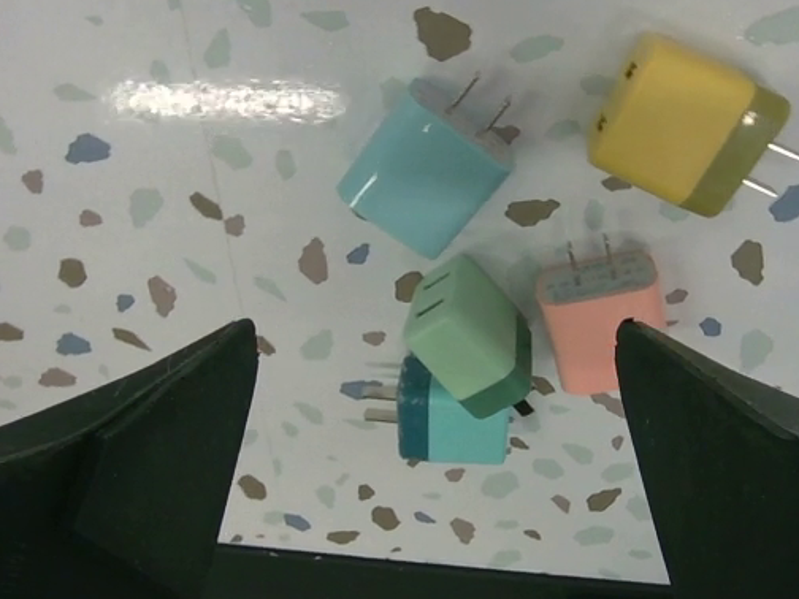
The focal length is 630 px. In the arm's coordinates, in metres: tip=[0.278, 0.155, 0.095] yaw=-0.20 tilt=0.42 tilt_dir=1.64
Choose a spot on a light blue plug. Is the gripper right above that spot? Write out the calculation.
Light blue plug: pixel (420, 173)
Going straight down, the gripper lands at: (458, 230)
Error right in the picture ≈ -0.012 m
Error up in the picture ≈ 0.020 m
Picture right, in the arm's axes = (cos(yaw), sin(yaw)) = (cos(-0.20), sin(-0.20)) = (0.980, -0.199)
Picture up, in the arm's axes = (-sin(yaw), cos(yaw)) = (0.199, 0.980)
Move = error right * picture right + error up * picture up = -0.012 * (0.980, -0.199) + 0.020 * (0.199, 0.980) = (-0.008, 0.022) m
Target = tip + move = (0.278, 0.155) + (-0.008, 0.022) = (0.270, 0.177) m
Length of the move = sqrt((-0.008)^2 + 0.022^2) = 0.023 m
Lined up (within 0.02 m)? 0.023 >= 0.02, so no
